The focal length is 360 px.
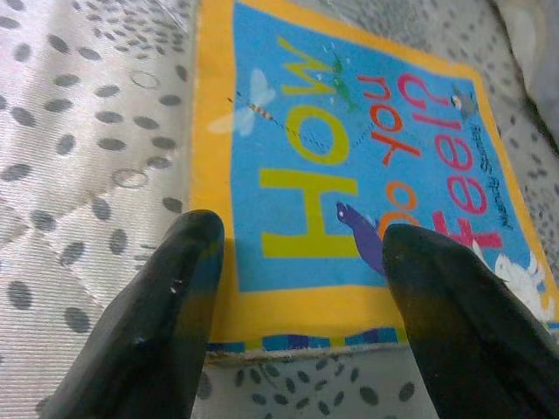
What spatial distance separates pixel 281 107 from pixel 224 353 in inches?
3.62

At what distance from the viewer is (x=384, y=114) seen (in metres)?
0.165

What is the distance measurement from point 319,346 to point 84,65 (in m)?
0.133

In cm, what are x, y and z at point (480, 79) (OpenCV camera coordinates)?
(12.5, -8.1, 22.6)

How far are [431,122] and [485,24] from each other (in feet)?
0.485

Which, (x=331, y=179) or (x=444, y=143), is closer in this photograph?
(x=331, y=179)

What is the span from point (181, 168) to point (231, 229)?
0.030m

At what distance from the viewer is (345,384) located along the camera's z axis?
4.50 inches

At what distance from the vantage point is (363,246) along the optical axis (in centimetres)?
12.6

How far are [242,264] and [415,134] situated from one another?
10.8 cm

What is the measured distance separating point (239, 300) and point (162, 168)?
5.4cm

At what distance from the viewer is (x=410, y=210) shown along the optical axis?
14.4cm

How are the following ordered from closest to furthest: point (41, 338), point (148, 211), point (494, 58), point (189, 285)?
point (189, 285), point (41, 338), point (148, 211), point (494, 58)

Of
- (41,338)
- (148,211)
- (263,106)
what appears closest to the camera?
(41,338)

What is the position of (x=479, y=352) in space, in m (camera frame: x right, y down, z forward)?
(0.034, 0.025, 0.062)

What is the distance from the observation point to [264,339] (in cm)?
10.5

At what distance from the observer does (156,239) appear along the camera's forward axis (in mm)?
114

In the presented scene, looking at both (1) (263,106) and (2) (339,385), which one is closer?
(2) (339,385)

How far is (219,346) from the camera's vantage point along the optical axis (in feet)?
0.331

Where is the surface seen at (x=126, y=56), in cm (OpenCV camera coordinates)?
(-6.3, -6.1, 14.3)

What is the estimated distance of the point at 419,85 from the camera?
19.1cm

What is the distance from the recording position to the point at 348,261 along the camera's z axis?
121 millimetres

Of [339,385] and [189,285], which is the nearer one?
[189,285]
